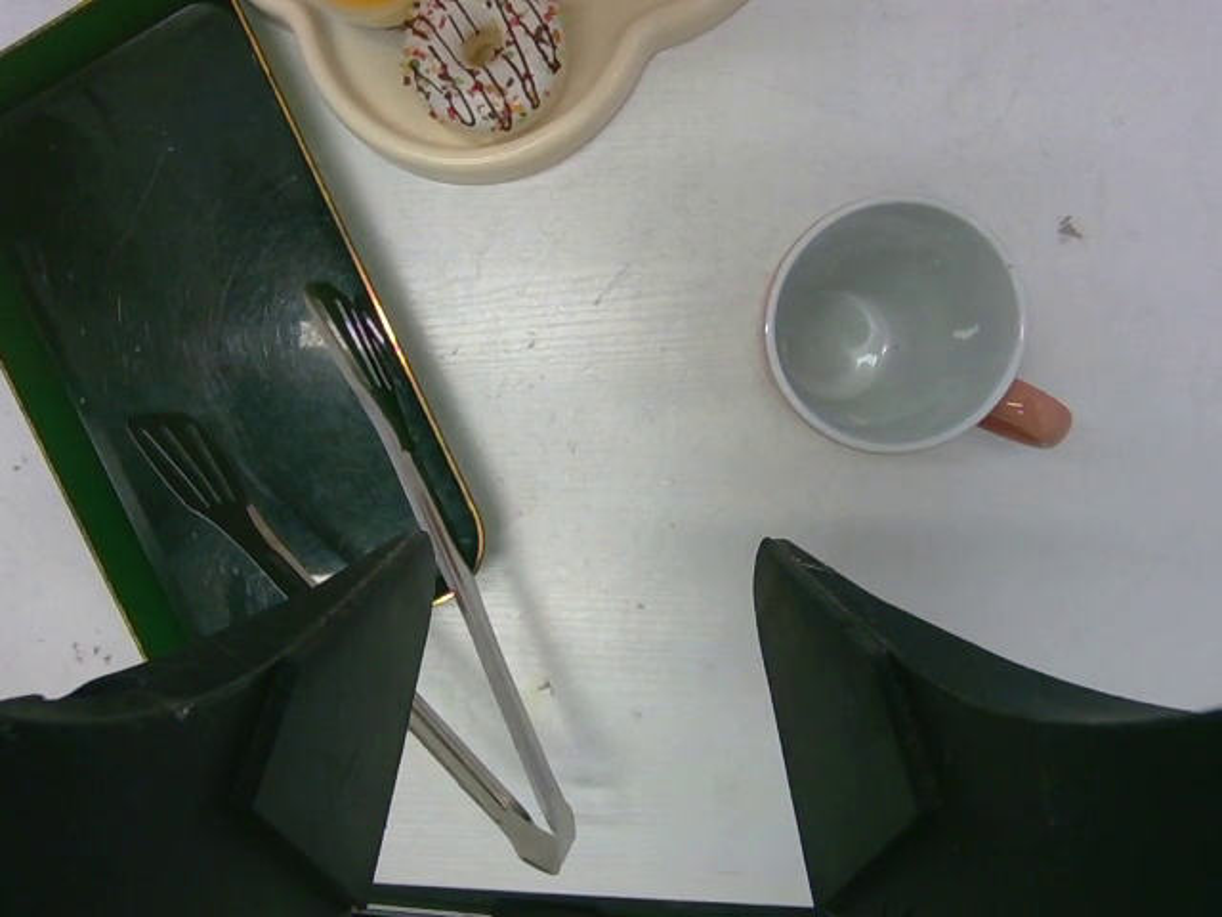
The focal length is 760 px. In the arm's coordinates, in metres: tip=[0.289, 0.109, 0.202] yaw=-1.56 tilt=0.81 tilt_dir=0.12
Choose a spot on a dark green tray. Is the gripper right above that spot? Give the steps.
Dark green tray: pixel (167, 218)
Going straight down, the gripper lands at: (647, 470)
Error right in the picture ≈ -0.233 m
Error up in the picture ≈ 0.119 m
Picture right, in the arm's axes = (cos(yaw), sin(yaw)) = (cos(-1.56), sin(-1.56)) = (0.011, -1.000)
Picture up, in the arm's axes = (-sin(yaw), cos(yaw)) = (1.000, 0.011)
Move = error right × picture right + error up × picture up = -0.233 × (0.011, -1.000) + 0.119 × (1.000, 0.011) = (0.116, 0.234) m
Target = tip + move = (0.289, 0.109) + (0.116, 0.234) = (0.405, 0.343) m
Distance to move = √(0.116² + 0.234²) = 0.261 m
Lined up (within 0.02 m)? 0.261 ≥ 0.02, so no
